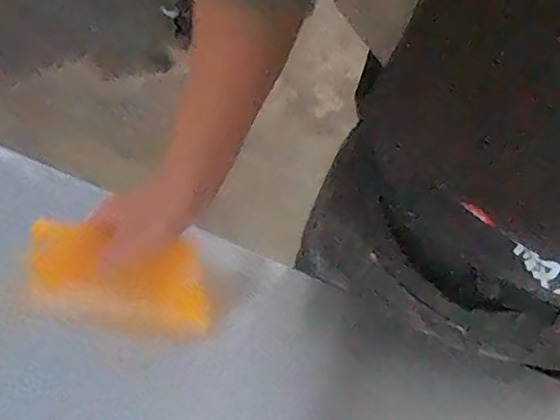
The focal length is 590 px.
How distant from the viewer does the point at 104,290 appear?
2.162ft

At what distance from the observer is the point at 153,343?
0.691m

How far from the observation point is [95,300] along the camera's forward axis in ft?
2.145

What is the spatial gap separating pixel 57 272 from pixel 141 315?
11.1 cm

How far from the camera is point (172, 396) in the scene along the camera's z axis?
68.9 cm

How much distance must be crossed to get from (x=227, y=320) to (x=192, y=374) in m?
0.076

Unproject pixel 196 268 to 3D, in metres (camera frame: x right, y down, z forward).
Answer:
(-0.100, 0.070, 0.719)

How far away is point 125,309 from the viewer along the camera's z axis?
676 millimetres

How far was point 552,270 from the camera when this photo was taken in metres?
0.353

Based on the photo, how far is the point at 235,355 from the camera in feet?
2.401

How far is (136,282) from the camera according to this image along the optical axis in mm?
680

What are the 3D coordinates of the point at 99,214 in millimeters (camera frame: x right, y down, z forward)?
(-192, 4, 644)

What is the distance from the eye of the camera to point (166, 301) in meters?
0.704

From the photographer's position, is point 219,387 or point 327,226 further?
point 219,387

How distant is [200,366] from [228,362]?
0.036m

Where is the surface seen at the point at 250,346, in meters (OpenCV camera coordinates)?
(-0.037, 0.169, 0.740)

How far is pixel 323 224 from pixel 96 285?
254 millimetres

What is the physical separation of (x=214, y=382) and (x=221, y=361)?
2.5 centimetres

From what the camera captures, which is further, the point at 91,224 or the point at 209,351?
the point at 209,351

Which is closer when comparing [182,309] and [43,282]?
[43,282]

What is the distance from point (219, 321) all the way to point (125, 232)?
161 millimetres
